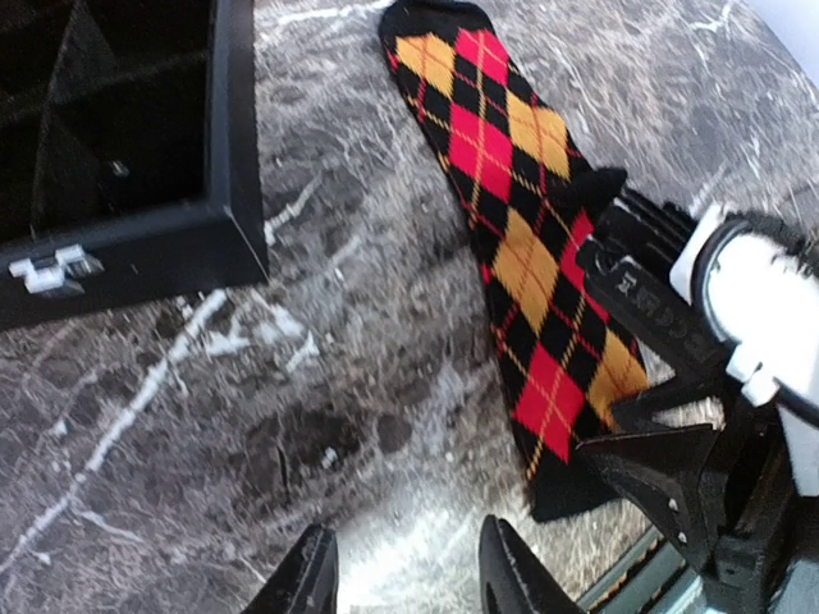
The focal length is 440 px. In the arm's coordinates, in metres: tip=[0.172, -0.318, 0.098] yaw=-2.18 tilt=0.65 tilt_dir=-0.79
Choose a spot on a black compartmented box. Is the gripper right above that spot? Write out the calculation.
Black compartmented box: pixel (132, 197)
Going straight down, the gripper lands at: (377, 478)
Error right in the picture ≈ -0.121 m
Error up in the picture ≈ 0.126 m
Picture right, in the arm's axes = (cos(yaw), sin(yaw)) = (cos(-2.18), sin(-2.18)) = (-0.572, -0.820)
Picture up, in the arm's axes = (-sin(yaw), cos(yaw)) = (0.820, -0.572)
Move = error right × picture right + error up × picture up = -0.121 × (-0.572, -0.820) + 0.126 × (0.820, -0.572) = (0.173, 0.027) m
New position = tip + move = (0.172, -0.318) + (0.173, 0.027) = (0.345, -0.291) m
Length of the move = √(0.173² + 0.027²) = 0.175 m
Lined up (within 0.02 m)? 0.175 ≥ 0.02, so no
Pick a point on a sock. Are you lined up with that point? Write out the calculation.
Sock: pixel (530, 195)
Going straight down, the gripper lands at: (377, 478)
Error right in the picture ≈ 0.075 m
Error up in the picture ≈ 0.129 m
Picture right, in the arm's axes = (cos(yaw), sin(yaw)) = (cos(-2.18), sin(-2.18)) = (-0.572, -0.820)
Picture up, in the arm's axes = (-sin(yaw), cos(yaw)) = (0.820, -0.572)
Move = error right × picture right + error up × picture up = 0.075 × (-0.572, -0.820) + 0.129 × (0.820, -0.572) = (0.063, -0.135) m
New position = tip + move = (0.172, -0.318) + (0.063, -0.135) = (0.235, -0.453) m
Length of the move = √(0.063² + (-0.135)²) = 0.149 m
Lined up (within 0.02 m)? 0.149 ≥ 0.02, so no
